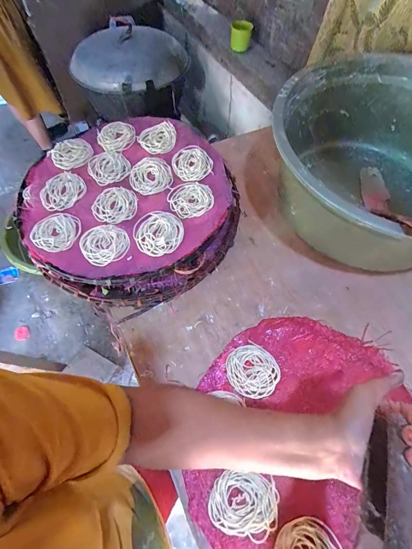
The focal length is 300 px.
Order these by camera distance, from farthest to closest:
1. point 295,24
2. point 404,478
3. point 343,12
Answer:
point 295,24
point 343,12
point 404,478

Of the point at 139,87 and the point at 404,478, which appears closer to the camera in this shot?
the point at 404,478

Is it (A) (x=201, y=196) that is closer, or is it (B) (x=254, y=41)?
(A) (x=201, y=196)

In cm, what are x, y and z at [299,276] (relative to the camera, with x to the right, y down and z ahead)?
(17.0, 0.3, 54.1)

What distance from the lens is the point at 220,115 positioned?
1295 millimetres

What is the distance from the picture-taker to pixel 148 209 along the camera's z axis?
0.50 m

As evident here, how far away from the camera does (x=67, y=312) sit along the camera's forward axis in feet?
5.16

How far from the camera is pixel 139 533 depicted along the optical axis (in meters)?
0.36

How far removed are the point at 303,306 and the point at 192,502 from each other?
32.6cm

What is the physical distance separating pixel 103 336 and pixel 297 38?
144.9 cm

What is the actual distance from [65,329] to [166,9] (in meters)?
1.60

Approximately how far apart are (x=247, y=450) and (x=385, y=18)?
81.5 cm

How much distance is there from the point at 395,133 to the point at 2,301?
186.0cm

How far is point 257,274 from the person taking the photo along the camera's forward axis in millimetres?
540

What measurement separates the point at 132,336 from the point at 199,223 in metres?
0.21

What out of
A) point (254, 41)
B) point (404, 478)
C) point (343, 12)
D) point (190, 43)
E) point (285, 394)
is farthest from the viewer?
point (190, 43)

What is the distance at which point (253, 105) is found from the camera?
3.876ft

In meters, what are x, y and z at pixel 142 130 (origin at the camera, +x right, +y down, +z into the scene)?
(-0.127, -0.290, 0.598)

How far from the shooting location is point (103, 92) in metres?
1.35

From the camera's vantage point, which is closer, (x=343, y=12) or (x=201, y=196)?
(x=201, y=196)

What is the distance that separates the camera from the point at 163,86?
1249mm

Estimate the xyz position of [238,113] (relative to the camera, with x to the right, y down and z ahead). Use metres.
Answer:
(0.138, -0.690, 1.272)

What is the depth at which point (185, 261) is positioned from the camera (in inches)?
18.15
